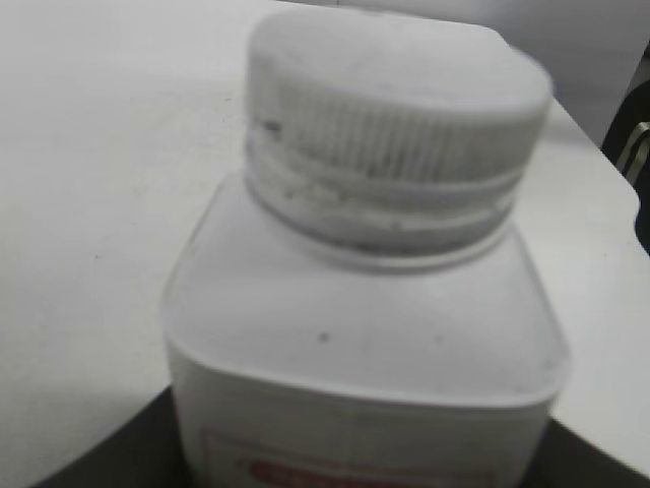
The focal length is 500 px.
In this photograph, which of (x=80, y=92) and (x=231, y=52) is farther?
(x=231, y=52)

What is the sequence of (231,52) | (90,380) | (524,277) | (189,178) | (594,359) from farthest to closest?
1. (231,52)
2. (189,178)
3. (524,277)
4. (594,359)
5. (90,380)

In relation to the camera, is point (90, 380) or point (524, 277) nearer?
point (90, 380)

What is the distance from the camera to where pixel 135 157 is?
0.278 metres

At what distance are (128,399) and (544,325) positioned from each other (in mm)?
160

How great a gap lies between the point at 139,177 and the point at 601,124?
27.27 inches

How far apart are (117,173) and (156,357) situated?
0.126 meters

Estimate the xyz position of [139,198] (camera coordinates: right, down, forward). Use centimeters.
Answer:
(-9.1, -1.4, 24.7)

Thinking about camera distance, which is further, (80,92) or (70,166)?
(80,92)

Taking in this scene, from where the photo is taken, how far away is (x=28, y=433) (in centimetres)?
14.7

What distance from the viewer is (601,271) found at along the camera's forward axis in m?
0.239

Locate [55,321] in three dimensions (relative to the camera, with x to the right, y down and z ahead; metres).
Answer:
(-0.097, 0.034, 0.181)

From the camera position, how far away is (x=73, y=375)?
0.164 metres

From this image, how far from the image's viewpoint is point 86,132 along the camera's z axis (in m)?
0.294

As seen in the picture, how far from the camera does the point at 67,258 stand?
0.207 m

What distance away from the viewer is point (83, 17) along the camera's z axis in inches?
18.32

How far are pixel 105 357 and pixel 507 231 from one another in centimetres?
19.9

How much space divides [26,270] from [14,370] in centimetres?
5.0

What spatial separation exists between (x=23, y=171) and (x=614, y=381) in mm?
281

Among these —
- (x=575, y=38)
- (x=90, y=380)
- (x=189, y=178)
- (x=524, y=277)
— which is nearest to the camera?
(x=90, y=380)

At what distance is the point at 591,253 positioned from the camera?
250 mm

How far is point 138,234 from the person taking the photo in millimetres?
225

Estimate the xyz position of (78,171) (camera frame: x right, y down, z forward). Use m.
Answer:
(-0.127, -0.029, 0.261)
